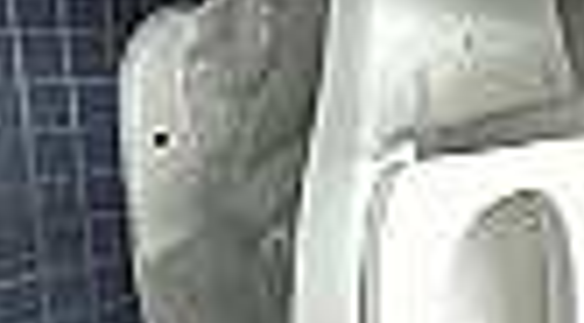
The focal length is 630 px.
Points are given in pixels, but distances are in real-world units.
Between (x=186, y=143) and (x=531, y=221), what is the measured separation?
40.3 centimetres

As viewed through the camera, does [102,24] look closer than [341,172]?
No

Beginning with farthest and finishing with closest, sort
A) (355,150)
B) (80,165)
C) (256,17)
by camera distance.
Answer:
(80,165)
(256,17)
(355,150)

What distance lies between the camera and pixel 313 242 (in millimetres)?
406

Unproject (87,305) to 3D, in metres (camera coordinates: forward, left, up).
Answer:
(0.737, 0.234, -0.167)

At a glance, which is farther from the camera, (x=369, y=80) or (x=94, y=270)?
(x=94, y=270)

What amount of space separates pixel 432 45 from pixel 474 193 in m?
0.110

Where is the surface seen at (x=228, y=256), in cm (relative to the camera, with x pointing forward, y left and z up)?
(66.0, 6.5, -9.9)

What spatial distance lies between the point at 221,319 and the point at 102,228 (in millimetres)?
191

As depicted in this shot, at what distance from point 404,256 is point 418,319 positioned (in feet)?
0.168

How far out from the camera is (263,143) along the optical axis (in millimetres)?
541

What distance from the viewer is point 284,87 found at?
20.65 inches

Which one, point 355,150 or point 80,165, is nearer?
point 355,150

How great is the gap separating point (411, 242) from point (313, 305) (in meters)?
0.076

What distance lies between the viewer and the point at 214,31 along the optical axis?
2.390 ft

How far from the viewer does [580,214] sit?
53.5 cm

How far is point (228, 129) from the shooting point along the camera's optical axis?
707 millimetres

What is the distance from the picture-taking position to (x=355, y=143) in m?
0.406

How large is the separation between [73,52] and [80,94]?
0.155 ft

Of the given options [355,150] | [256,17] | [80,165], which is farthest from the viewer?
[80,165]

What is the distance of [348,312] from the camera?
39.3 cm

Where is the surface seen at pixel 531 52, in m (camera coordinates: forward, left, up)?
(0.518, -0.200, 0.091)

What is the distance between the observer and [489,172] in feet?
1.505
